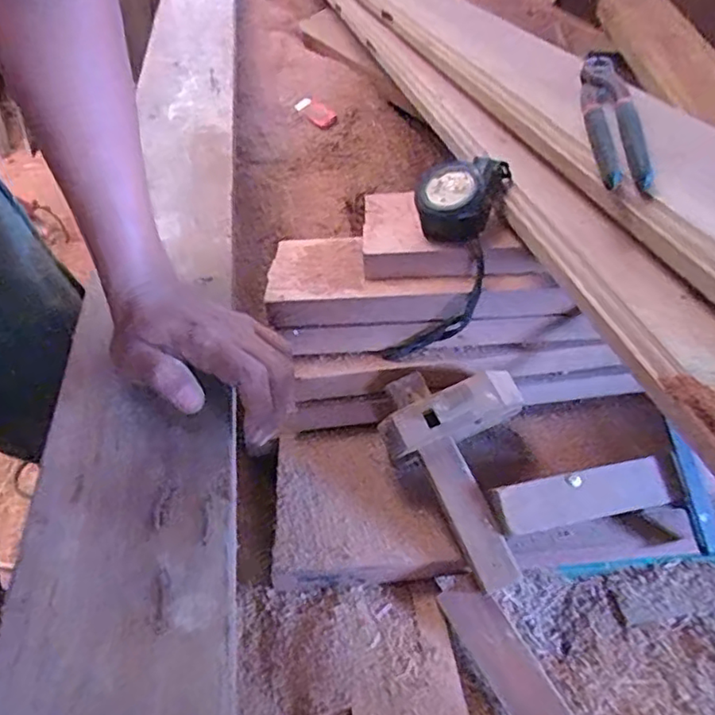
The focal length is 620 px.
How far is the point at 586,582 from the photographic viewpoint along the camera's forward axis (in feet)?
1.66

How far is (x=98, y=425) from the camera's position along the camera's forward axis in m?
0.40

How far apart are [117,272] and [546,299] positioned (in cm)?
31.6

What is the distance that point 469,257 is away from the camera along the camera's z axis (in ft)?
1.55

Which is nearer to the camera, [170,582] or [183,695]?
[183,695]

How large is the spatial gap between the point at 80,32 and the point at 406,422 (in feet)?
1.08

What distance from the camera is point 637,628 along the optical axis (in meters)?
0.49

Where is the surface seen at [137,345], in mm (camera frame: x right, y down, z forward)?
(-136, -8, 382)

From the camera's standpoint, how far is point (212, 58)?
2.906ft

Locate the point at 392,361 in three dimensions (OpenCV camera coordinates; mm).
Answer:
(28, 4, 498)

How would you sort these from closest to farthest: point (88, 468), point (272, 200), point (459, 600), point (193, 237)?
point (88, 468)
point (459, 600)
point (193, 237)
point (272, 200)

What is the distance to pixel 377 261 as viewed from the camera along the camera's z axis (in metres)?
0.51

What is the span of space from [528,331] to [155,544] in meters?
0.32

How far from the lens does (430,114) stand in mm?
671

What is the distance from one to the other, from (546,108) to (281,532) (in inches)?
16.18

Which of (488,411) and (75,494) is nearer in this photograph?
(75,494)

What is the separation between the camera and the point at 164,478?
373 millimetres

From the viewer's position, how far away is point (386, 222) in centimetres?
52.3

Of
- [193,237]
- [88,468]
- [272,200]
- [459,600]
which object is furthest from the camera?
[272,200]

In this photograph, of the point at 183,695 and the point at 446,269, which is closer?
the point at 183,695

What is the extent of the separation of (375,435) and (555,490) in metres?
0.15

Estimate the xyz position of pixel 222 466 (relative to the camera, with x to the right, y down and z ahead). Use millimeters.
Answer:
(-85, 69, 388)

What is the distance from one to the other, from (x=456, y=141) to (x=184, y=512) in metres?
0.43
